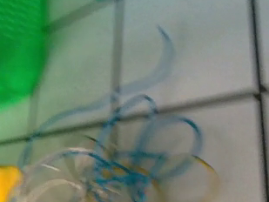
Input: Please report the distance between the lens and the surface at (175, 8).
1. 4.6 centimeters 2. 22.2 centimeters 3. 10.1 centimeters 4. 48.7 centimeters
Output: 2.
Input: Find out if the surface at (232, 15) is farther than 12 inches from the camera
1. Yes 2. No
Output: 2.
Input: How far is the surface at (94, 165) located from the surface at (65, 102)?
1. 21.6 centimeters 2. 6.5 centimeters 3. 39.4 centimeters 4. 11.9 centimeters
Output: 2.
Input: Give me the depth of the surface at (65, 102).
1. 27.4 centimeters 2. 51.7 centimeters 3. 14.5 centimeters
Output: 1.
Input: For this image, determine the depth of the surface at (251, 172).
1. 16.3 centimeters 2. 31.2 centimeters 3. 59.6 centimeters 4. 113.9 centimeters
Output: 1.
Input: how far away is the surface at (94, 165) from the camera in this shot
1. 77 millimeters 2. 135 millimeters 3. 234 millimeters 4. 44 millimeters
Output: 3.
